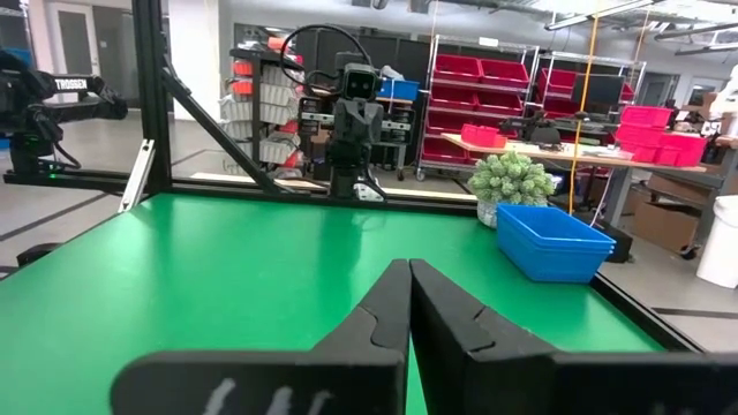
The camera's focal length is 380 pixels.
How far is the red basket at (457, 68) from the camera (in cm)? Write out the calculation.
Real size ≈ 53.7 cm
Opposite edges: (435, 65), (480, 70)
Size in the image = √((480 − 435)² + (70 − 65)²) = 45 px
Depth = focal length × real size / size in the image = 380 × 53.7 / 45 = 453.5 cm
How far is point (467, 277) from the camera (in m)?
0.52
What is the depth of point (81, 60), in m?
4.27
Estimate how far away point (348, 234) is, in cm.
63.1
